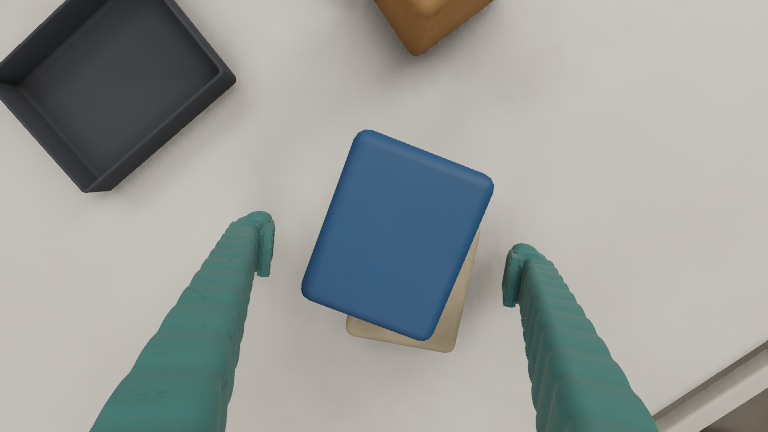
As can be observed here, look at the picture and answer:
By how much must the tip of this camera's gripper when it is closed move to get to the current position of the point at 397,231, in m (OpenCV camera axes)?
(0.003, -0.024, -0.115)

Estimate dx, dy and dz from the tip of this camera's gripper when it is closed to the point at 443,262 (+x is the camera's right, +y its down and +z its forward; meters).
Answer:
(0.027, -0.008, -0.113)

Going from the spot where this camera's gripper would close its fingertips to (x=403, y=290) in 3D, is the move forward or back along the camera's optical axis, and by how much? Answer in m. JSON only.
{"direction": "back", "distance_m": 0.111}

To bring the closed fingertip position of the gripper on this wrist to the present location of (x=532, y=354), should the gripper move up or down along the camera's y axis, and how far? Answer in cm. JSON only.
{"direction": "down", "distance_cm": 2.8}

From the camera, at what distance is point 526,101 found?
0.311 metres

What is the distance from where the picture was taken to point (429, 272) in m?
0.189

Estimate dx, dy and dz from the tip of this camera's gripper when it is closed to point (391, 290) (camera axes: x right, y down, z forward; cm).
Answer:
(0.0, 0.8, -11.0)

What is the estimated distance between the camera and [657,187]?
12.58 inches

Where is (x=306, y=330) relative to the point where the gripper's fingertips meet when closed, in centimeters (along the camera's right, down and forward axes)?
(-7.9, 7.8, 4.1)

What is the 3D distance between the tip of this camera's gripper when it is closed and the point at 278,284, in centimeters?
11.5

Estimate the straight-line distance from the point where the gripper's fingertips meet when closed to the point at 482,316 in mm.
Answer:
115

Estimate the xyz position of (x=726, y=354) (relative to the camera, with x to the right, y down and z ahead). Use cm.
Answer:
(32.7, 13.2, 34.0)

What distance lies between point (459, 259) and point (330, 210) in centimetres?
7.3

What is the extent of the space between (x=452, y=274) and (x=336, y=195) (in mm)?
75

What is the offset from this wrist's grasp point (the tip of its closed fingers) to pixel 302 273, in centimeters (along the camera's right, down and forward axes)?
(-8.1, 2.2, 3.4)

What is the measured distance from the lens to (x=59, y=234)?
1.094 ft

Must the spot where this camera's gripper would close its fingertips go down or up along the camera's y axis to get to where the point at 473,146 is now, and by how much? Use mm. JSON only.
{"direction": "up", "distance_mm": 94}

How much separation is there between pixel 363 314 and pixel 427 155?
0.092m

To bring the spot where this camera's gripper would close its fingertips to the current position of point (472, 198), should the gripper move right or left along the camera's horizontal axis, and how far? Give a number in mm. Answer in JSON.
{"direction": "right", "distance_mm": 41}

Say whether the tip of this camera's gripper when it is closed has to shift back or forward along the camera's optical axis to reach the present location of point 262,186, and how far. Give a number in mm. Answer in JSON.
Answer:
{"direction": "forward", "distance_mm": 23}
